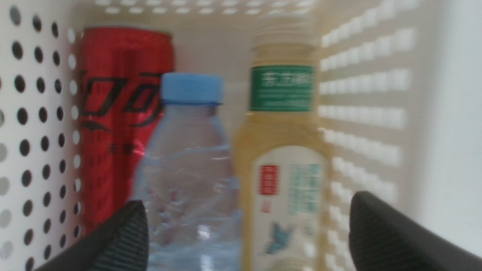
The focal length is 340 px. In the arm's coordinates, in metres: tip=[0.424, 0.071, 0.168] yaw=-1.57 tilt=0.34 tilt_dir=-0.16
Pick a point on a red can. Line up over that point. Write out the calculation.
Red can: at (124, 105)
Going straight down, the gripper lands at: (241, 186)
Error right in the picture ≈ -0.069 m
Error up in the picture ≈ 0.049 m
Picture right, in the arm's axes = (cos(yaw), sin(yaw)) = (cos(-1.57), sin(-1.57)) = (0.001, -1.000)
Picture up, in the arm's axes = (-sin(yaw), cos(yaw)) = (1.000, 0.001)
Move = error right × picture right + error up × picture up = -0.069 × (0.001, -1.000) + 0.049 × (1.000, 0.001) = (0.049, 0.069) m
Target = tip + move = (0.424, 0.071) + (0.049, 0.069) = (0.473, 0.140) m
Distance to move = √(0.049² + 0.069²) = 0.085 m
Already lined up (within 0.02 m)? 0.085 ≥ 0.02, so no
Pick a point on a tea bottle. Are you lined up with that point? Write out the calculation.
Tea bottle: at (283, 165)
Going straight down, the gripper lands at: (241, 186)
Error right in the picture ≈ 0.025 m
Error up in the picture ≈ 0.010 m
Picture right, in the arm's axes = (cos(yaw), sin(yaw)) = (cos(-1.57), sin(-1.57)) = (0.001, -1.000)
Picture up, in the arm's axes = (-sin(yaw), cos(yaw)) = (1.000, 0.001)
Move = error right × picture right + error up × picture up = 0.025 × (0.001, -1.000) + 0.010 × (1.000, 0.001) = (0.010, -0.025) m
Target = tip + move = (0.424, 0.071) + (0.010, -0.025) = (0.434, 0.046) m
Distance to move = √(0.010² + (-0.025)²) = 0.027 m
Lined up (within 0.02 m)? 0.027 ≥ 0.02, so no
